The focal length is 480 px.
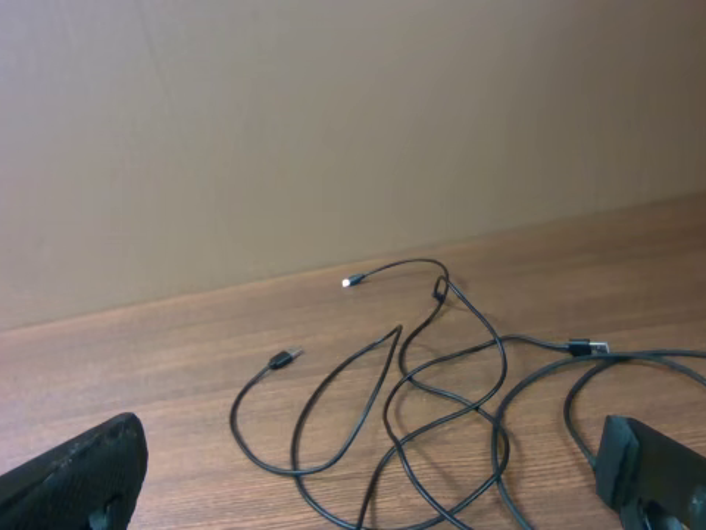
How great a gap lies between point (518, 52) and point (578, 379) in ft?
1.201

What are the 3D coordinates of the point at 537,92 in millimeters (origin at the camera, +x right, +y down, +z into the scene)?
(214, -200, 538)

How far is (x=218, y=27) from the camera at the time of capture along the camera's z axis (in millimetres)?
523

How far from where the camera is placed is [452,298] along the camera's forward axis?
19.62 inches

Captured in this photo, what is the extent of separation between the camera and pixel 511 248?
0.567m

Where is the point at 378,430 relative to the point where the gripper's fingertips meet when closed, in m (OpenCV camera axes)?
(0.015, 0.089, 0.260)

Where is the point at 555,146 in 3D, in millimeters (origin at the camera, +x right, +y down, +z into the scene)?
(247, -144, 566)

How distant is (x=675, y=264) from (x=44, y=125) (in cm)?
71.3

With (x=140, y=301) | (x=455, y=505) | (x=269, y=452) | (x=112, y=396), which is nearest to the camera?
(x=455, y=505)

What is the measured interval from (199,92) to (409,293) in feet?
1.090

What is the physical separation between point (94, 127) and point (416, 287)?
42.4 centimetres

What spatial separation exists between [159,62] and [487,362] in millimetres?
474

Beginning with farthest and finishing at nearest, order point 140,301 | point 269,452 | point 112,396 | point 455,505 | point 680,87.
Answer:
point 140,301 > point 680,87 > point 112,396 > point 269,452 > point 455,505

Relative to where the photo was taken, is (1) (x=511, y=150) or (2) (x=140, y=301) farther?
(2) (x=140, y=301)

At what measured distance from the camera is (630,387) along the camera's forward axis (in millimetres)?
328

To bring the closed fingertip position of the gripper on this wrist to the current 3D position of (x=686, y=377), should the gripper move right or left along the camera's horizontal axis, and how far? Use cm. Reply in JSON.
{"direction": "right", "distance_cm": 23.2}

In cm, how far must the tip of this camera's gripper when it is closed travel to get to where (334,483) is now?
25.3

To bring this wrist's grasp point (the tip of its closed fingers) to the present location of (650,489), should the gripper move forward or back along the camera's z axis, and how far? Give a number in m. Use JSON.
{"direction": "back", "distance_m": 0.017}

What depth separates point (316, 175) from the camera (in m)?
0.593

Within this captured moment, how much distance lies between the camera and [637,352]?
356mm

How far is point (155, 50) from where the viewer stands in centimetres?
53.7

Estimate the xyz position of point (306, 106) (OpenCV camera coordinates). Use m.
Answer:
(-0.052, -0.184, 0.556)

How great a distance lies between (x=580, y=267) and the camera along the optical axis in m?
0.490

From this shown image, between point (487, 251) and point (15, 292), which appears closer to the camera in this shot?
point (487, 251)

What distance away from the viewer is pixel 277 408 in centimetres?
40.7

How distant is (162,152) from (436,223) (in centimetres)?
34.9

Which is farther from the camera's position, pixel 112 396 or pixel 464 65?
pixel 464 65
